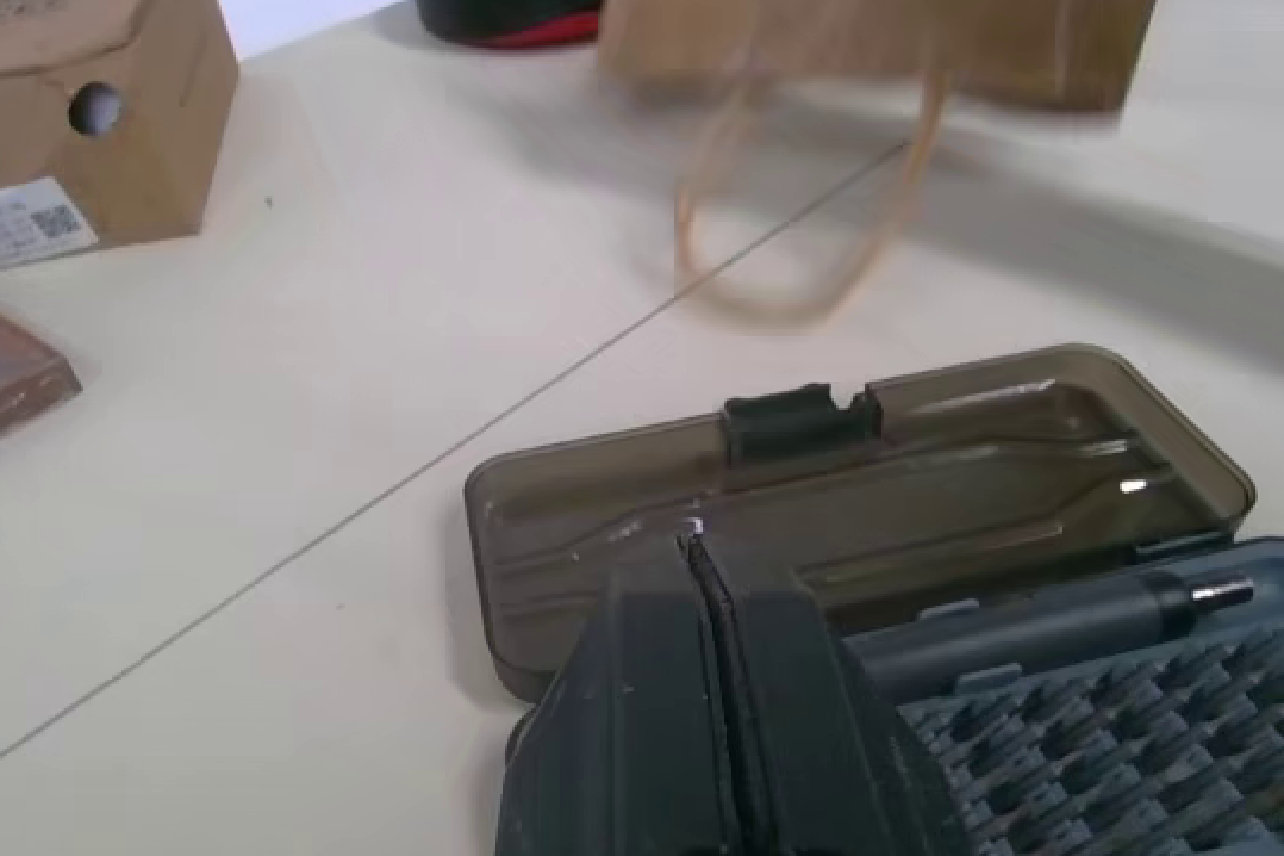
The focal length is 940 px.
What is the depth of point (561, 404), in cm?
30.9
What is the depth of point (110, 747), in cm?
22.7
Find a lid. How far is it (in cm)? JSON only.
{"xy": [861, 489], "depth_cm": 26.2}
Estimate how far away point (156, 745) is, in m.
0.227
